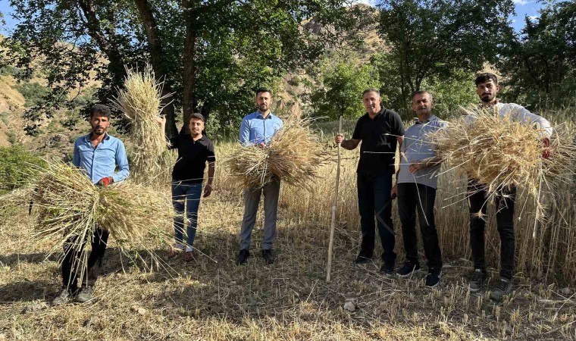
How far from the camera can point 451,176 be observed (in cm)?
468

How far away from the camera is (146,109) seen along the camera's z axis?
3713 millimetres

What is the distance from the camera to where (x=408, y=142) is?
11.7ft

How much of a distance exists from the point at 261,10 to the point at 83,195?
776cm

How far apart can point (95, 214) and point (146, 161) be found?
3.29 ft

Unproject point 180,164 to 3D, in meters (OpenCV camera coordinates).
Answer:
(-1.12, -0.07, 3.91)

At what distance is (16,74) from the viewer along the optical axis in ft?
33.4

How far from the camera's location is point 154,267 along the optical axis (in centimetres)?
393

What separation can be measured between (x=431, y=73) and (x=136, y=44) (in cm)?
1281

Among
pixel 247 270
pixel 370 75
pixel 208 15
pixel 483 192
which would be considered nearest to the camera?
pixel 483 192

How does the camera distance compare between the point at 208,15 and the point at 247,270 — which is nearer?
the point at 247,270

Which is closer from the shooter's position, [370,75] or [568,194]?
[568,194]

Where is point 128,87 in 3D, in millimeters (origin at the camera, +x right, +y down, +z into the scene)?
(-1577, -820, 3717)

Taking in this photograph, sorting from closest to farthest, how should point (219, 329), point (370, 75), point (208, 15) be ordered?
point (219, 329)
point (208, 15)
point (370, 75)

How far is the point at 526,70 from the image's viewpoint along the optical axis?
50.5ft

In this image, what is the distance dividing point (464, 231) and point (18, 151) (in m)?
7.34

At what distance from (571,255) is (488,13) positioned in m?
15.0

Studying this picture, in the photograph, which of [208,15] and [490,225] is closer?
[490,225]

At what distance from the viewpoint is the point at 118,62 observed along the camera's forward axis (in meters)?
9.81

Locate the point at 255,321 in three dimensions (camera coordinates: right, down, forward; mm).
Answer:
(-243, 1141, 2838)

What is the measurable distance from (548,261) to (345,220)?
230 centimetres

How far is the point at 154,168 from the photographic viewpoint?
12.1 ft

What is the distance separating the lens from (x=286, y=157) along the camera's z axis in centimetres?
355
